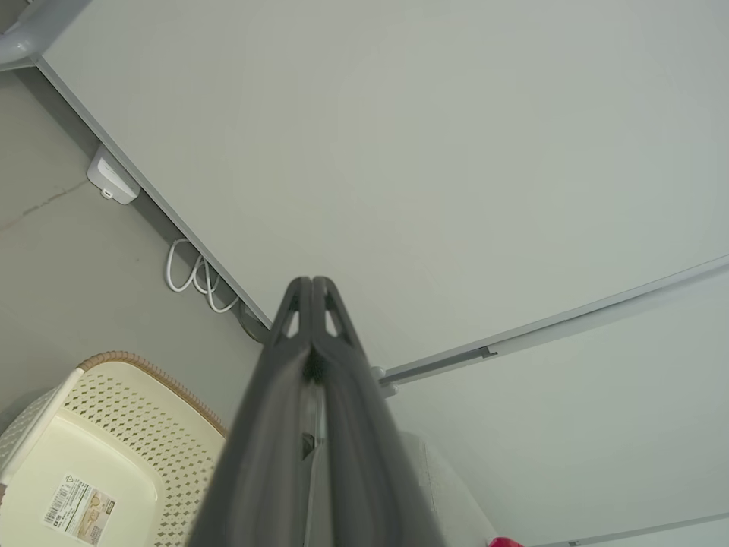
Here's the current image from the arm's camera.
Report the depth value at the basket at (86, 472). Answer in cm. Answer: about 43.6 centimetres
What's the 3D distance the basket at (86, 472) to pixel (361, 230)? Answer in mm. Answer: about 569 millimetres
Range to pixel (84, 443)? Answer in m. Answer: about 0.447 metres
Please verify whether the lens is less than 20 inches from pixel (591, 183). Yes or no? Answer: no
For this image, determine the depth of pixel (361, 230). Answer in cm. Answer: about 72.4 centimetres
